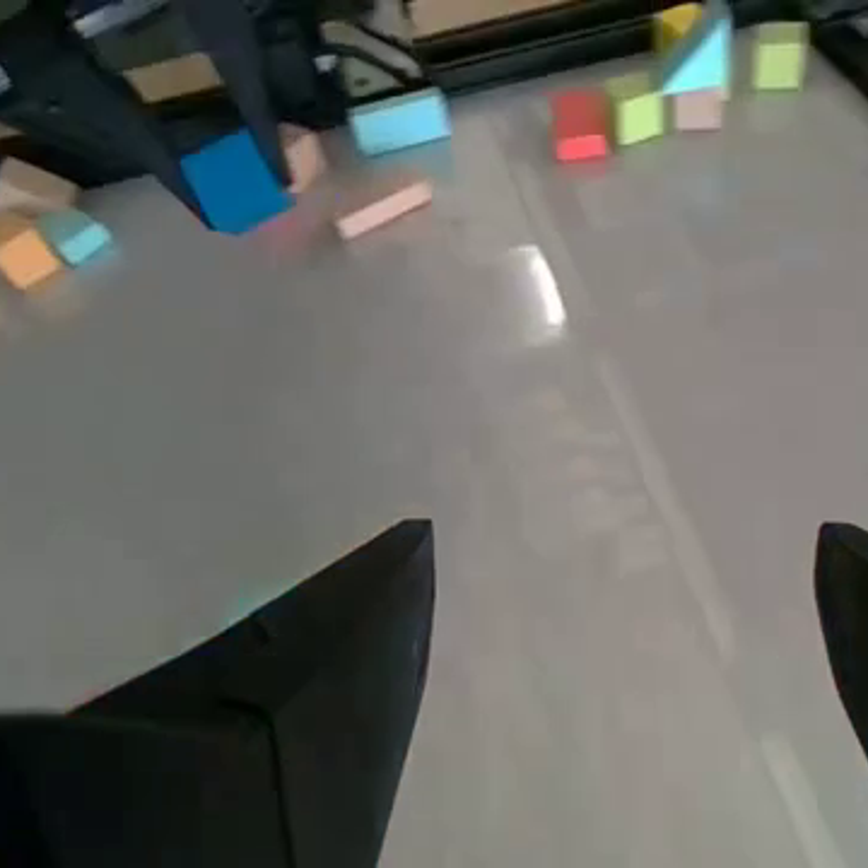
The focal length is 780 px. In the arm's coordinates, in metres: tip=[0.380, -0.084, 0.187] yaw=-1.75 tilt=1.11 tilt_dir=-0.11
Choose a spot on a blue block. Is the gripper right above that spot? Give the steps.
Blue block: at (239, 191)
Where the gripper would land: below the image
Offset right in the image ≈ -0.138 m
Offset up in the image ≈ 0.215 m
Image right, in the arm's axes = (cos(yaw), sin(yaw)) = (cos(-1.75), sin(-1.75)) = (-0.178, -0.984)
Image up, in the arm's axes = (-sin(yaw), cos(yaw)) = (0.984, -0.178)
Move = offset right × image right + offset up × image up = -0.138 × (-0.178, -0.984) + 0.215 × (0.984, -0.178) = (0.236, 0.098) m
Target = tip + move = (0.380, -0.084) + (0.236, 0.098) = (0.616, 0.014) m
Length of the move = √(0.236² + 0.098²) = 0.256 m
Lined up (within 0.02 m)? 0.256 ≥ 0.02, so no
